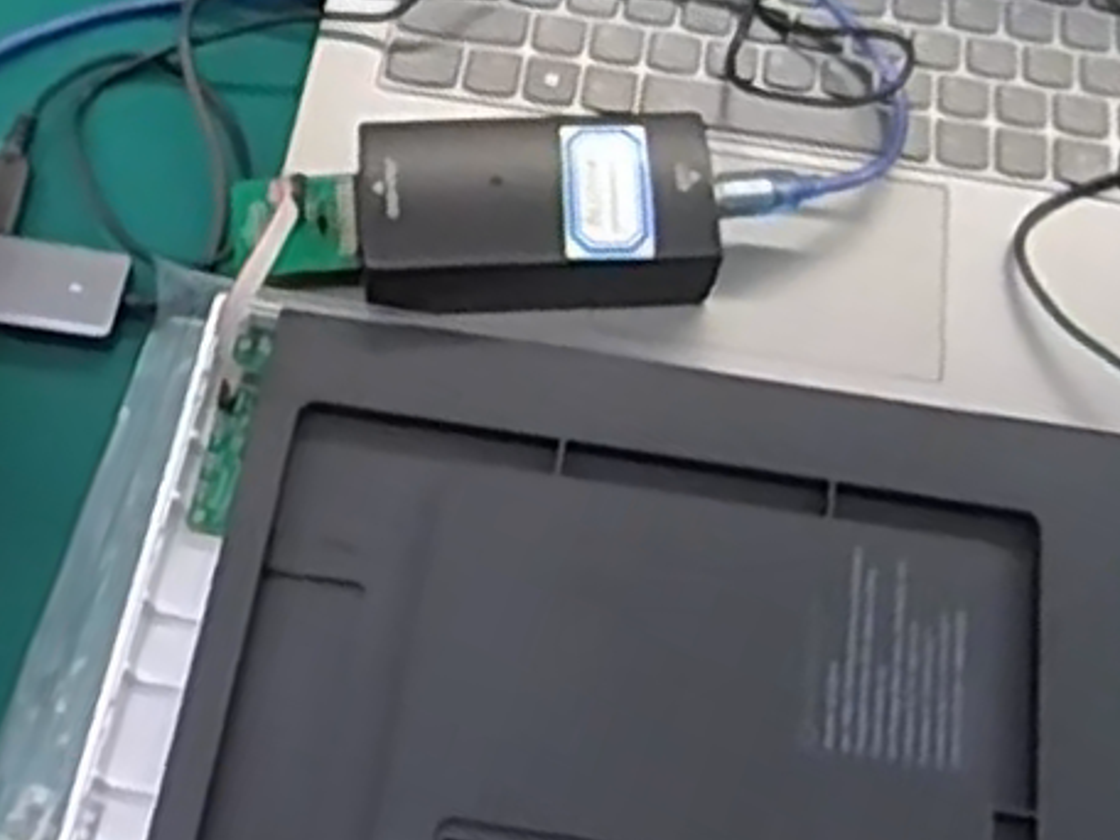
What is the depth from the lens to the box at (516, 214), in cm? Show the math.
Opposite edges: (354, 221), (720, 209)
Physical size across the line of sight ≈ 10.7 cm
Size in the image = √((720 - 354)² + (221 - 209)²) = 366 px
Focal length ≈ 1500 px
Depth = focal length · physical size / size in the image = 1500 · 10.7 / 366 = 43.9 cm
